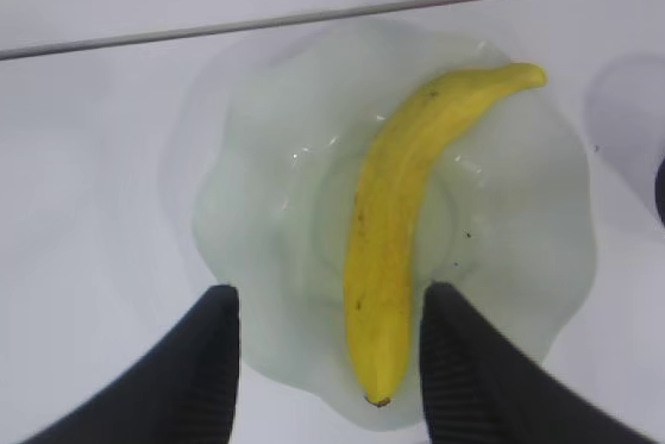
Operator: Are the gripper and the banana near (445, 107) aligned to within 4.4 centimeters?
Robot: no
